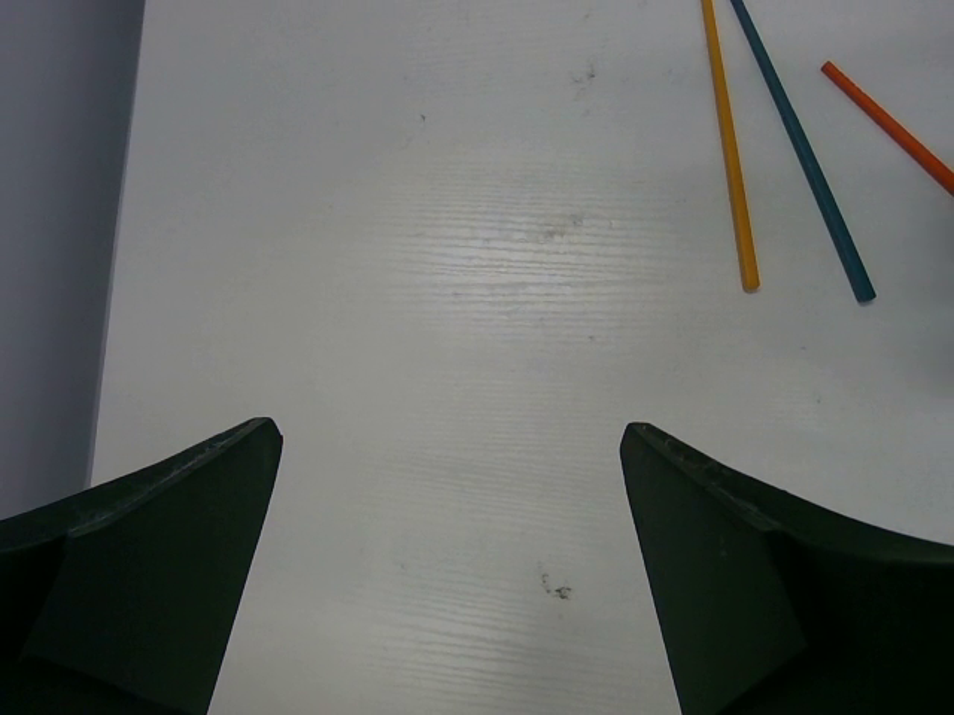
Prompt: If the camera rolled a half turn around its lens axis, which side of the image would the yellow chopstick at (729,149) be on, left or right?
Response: left

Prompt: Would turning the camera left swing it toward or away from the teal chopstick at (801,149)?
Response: away from

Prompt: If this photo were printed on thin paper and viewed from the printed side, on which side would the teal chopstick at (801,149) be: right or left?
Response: right

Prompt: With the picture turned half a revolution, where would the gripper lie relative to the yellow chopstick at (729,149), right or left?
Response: right

